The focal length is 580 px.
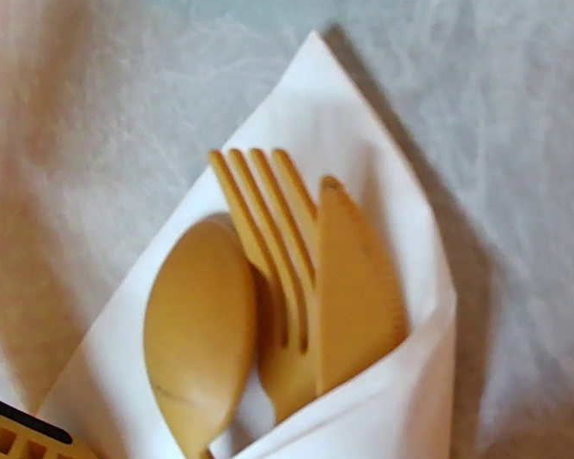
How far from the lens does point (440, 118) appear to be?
0.271 ft

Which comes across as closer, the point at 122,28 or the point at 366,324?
the point at 366,324

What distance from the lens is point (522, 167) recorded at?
0.074 meters

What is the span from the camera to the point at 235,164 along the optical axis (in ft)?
0.321

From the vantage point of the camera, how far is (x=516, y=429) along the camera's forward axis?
3.00 inches

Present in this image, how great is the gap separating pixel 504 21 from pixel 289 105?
0.135 ft

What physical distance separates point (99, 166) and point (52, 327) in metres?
0.068

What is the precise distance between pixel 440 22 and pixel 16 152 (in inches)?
7.12

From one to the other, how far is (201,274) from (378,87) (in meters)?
0.045

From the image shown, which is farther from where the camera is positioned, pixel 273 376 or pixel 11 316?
pixel 11 316

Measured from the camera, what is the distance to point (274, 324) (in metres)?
0.096

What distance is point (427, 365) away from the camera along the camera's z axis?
8.0cm

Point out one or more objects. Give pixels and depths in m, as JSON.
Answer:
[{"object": "fork", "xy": [272, 251], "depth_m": 0.094}, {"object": "knife", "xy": [356, 284], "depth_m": 0.084}, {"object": "spoon", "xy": [195, 321], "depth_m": 0.102}]

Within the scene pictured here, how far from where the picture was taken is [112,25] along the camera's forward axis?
0.150 metres

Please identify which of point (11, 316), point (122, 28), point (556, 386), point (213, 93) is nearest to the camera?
point (556, 386)

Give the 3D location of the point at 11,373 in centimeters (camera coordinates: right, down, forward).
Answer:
(-12.7, 6.3, 23.1)

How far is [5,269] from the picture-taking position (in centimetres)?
22.2

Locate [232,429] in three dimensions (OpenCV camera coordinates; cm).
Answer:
(-1.2, 4.1, 11.4)
